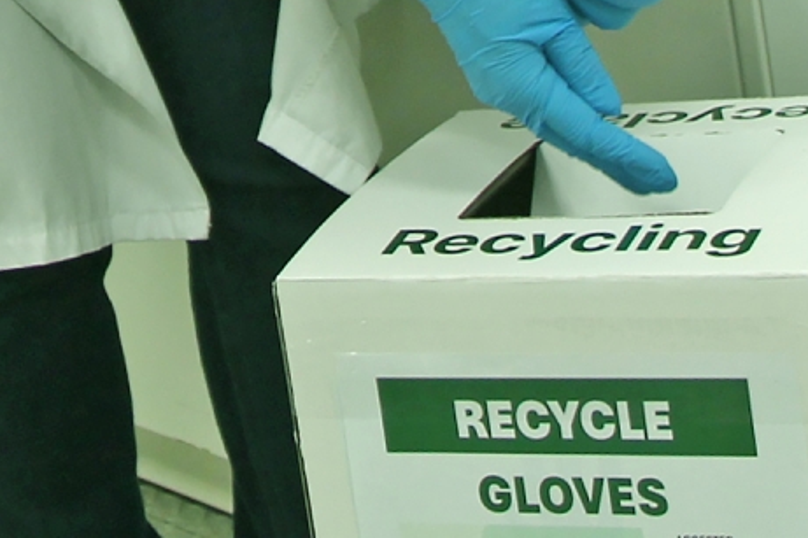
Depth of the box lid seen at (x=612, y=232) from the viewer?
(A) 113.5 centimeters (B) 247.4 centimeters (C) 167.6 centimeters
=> (A) 113.5 centimeters
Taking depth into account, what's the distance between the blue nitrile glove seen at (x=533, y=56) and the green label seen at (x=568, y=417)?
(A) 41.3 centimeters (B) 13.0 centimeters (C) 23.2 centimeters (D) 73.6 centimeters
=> (C) 23.2 centimeters
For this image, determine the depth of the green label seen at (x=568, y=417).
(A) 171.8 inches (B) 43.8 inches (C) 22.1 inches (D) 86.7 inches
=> (B) 43.8 inches
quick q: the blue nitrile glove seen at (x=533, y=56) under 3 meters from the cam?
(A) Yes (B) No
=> (A) Yes
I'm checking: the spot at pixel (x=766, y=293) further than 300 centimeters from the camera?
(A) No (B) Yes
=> (A) No
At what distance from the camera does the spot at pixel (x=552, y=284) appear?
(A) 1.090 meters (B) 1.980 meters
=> (A) 1.090 meters
